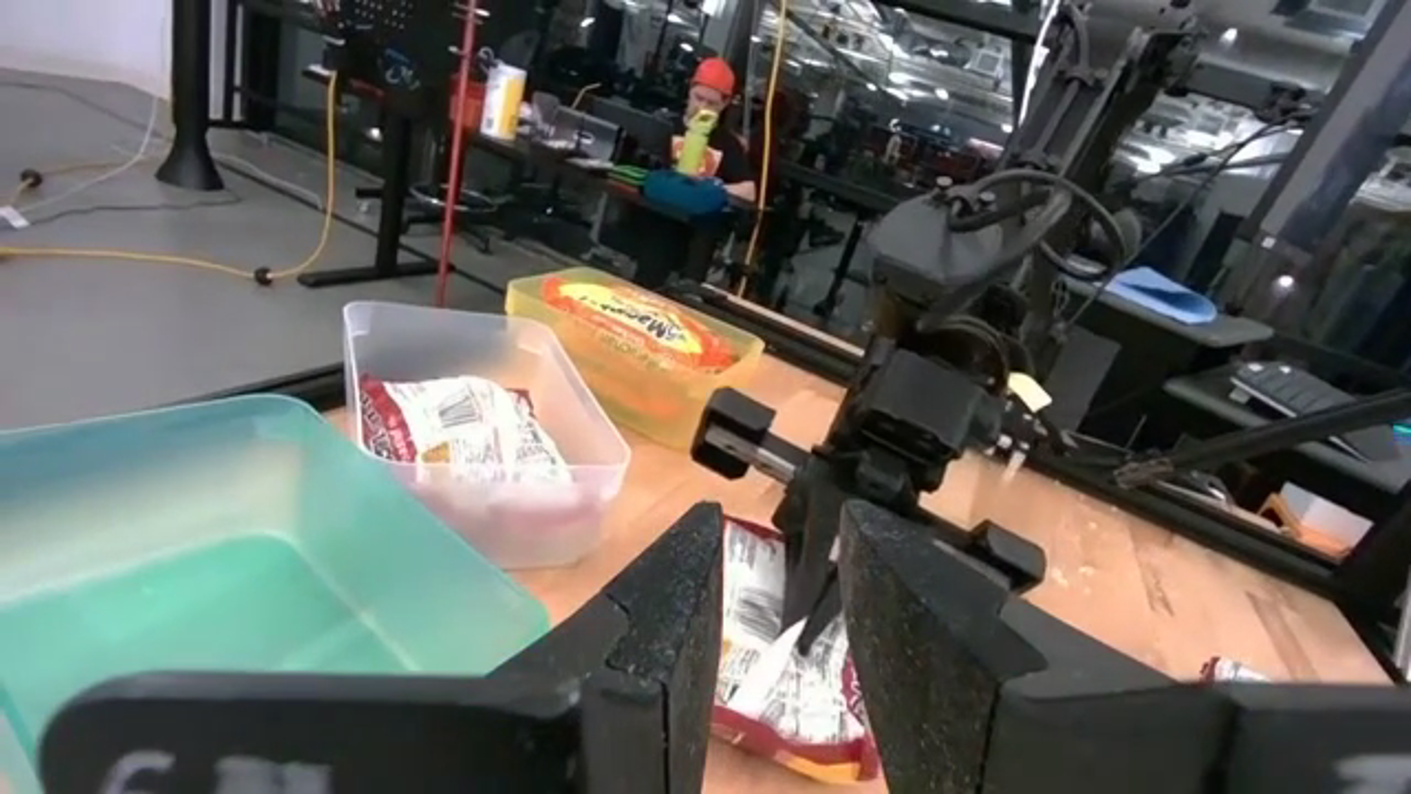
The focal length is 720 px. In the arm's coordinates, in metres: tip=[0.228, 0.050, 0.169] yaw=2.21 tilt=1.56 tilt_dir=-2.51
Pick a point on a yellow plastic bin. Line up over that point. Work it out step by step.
Yellow plastic bin: at (658, 353)
Where the gripper would land: below the picture
Gap right in the picture: about -0.017 m
Gap up in the picture: about 0.391 m
Picture right, in the arm's axes = (cos(yaw), sin(yaw)) = (cos(2.21), sin(2.21)) = (-0.597, 0.803)
Picture up, in the arm's axes = (-sin(yaw), cos(yaw)) = (-0.803, -0.597)
Move = gap right * picture right + gap up * picture up = -0.017 * (-0.597, 0.803) + 0.391 * (-0.803, -0.597) = (-0.304, -0.247) m
Goal = tip + move = (0.228, 0.050) + (-0.304, -0.247) = (-0.076, -0.197) m
Length of the move = sqrt((-0.304)^2 + (-0.247)^2) = 0.392 m
Lined up before the move (within 0.02 m)? 0.392 >= 0.02, so no
